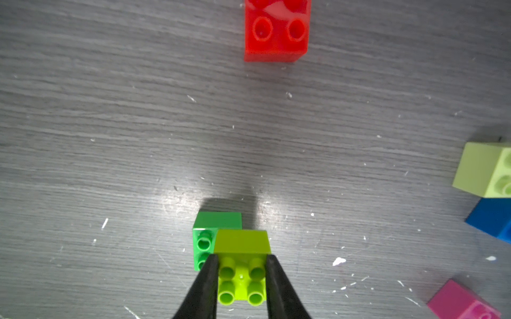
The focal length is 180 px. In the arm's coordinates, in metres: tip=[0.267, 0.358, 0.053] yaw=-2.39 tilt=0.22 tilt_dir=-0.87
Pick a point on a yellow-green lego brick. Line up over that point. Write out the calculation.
Yellow-green lego brick: at (242, 242)
Where the gripper would land: (248, 262)
Gap right in the image ≈ -0.002 m
Gap up in the image ≈ 0.006 m
Image right, in the arm's axes = (cos(yaw), sin(yaw)) = (cos(-2.39), sin(-2.39)) = (-0.731, -0.683)
Image up, in the arm's axes = (-sin(yaw), cos(yaw)) = (0.683, -0.731)
Move = gap right × image right + gap up × image up = -0.002 × (-0.731, -0.683) + 0.006 × (0.683, -0.731) = (0.006, -0.003) m
Goal = tip + move = (0.267, 0.358) + (0.006, -0.003) = (0.273, 0.355) m
Length of the move = √(0.006² + (-0.003)²) = 0.007 m
Already lined up (within 0.02 m)? 0.007 < 0.02, so yes
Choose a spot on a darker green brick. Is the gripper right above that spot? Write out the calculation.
Darker green brick: at (215, 221)
Where the gripper would land: (248, 262)
Gap right in the image ≈ -0.021 m
Gap up in the image ≈ 0.006 m
Image right, in the arm's axes = (cos(yaw), sin(yaw)) = (cos(-2.39), sin(-2.39)) = (-0.731, -0.683)
Image up, in the arm's axes = (-sin(yaw), cos(yaw)) = (0.683, -0.731)
Move = gap right × image right + gap up × image up = -0.021 × (-0.731, -0.683) + 0.006 × (0.683, -0.731) = (0.019, 0.010) m
Goal = tip + move = (0.267, 0.358) + (0.019, 0.010) = (0.286, 0.368) m
Length of the move = √(0.019² + 0.010²) = 0.021 m
Lined up (within 0.02 m)? 0.021 ≥ 0.02, so no
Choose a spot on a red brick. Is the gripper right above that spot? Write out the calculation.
Red brick: at (276, 32)
Where the gripper would land: (248, 262)
Gap right in the image ≈ 0.013 m
Gap up in the image ≈ 0.108 m
Image right, in the arm's axes = (cos(yaw), sin(yaw)) = (cos(-2.39), sin(-2.39)) = (-0.731, -0.683)
Image up, in the arm's axes = (-sin(yaw), cos(yaw)) = (0.683, -0.731)
Move = gap right × image right + gap up × image up = 0.013 × (-0.731, -0.683) + 0.108 × (0.683, -0.731) = (0.064, -0.088) m
Goal = tip + move = (0.267, 0.358) + (0.064, -0.088) = (0.331, 0.270) m
Length of the move = √(0.064² + (-0.088)²) = 0.109 m
Lined up (within 0.02 m)? 0.109 ≥ 0.02, so no
